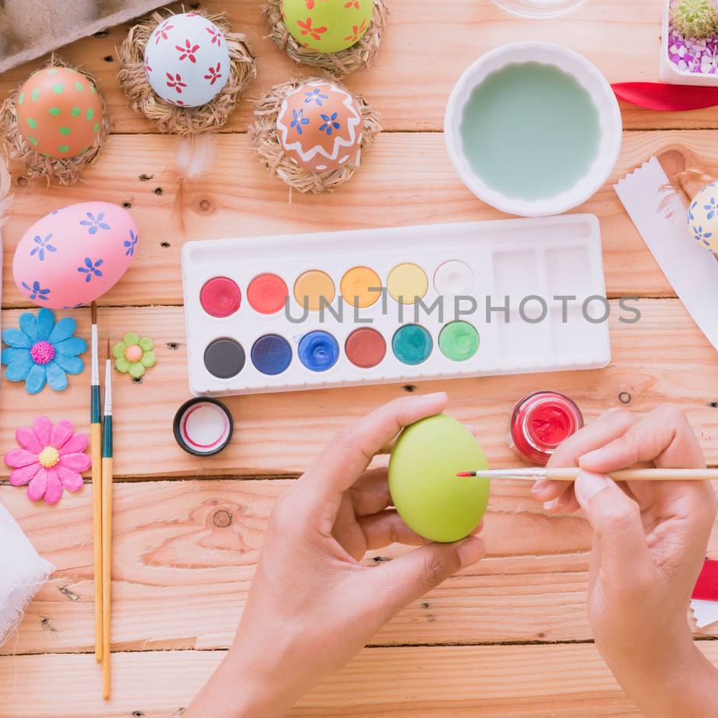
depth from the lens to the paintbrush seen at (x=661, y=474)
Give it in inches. 18.2 in
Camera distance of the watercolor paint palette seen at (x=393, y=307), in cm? 56.1 cm
